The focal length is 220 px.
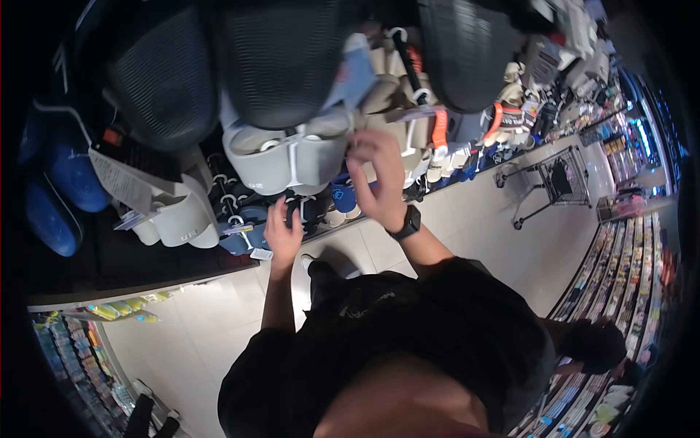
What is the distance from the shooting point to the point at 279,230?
438mm

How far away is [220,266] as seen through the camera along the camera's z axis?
2.530 feet

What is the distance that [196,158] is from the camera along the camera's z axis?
0.323m

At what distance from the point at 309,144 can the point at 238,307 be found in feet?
4.668

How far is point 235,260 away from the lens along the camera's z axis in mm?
998

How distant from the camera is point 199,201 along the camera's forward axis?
1.012 feet

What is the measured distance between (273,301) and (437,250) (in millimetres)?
360

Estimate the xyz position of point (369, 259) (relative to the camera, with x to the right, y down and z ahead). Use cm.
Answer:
(9.6, 32.6, 154.4)

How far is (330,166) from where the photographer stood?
14.85 inches

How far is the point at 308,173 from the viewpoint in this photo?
0.377 meters

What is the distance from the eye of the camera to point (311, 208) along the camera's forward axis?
2.379 feet

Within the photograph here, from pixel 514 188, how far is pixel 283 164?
2.259 metres

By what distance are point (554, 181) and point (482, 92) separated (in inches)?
78.45

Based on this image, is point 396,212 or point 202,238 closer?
point 396,212

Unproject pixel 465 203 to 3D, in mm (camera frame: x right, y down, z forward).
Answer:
(952, -85, 1775)

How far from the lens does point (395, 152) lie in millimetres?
291

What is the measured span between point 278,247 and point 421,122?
0.396m

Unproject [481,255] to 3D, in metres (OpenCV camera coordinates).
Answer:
(1.204, 0.405, 1.874)

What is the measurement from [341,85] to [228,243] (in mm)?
631
